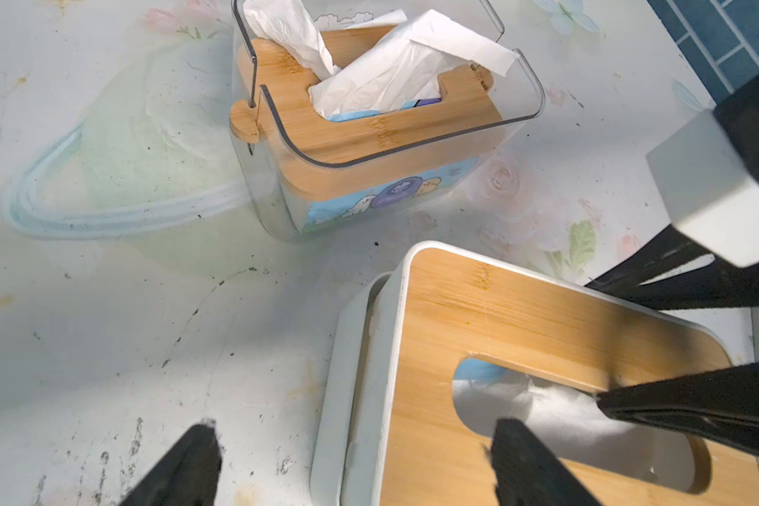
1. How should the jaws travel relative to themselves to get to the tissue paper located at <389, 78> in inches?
0.8 right, then 1.8 up, then 6.9 forward
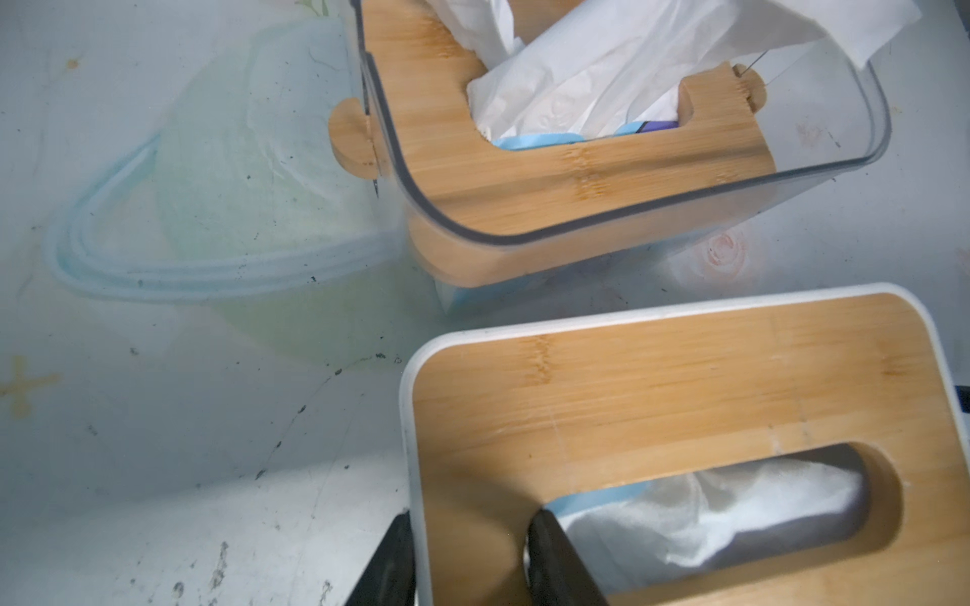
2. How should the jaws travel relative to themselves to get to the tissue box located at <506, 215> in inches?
0.4 right, then 2.6 up, then 2.2 forward
